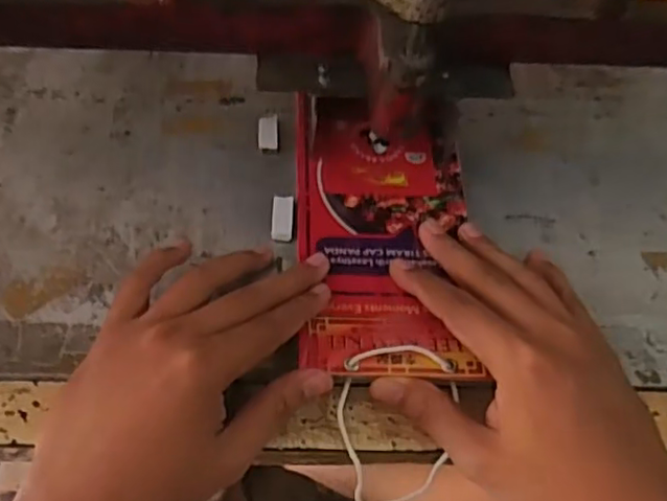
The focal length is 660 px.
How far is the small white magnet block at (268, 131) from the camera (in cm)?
42.5
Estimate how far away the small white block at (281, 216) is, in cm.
39.5
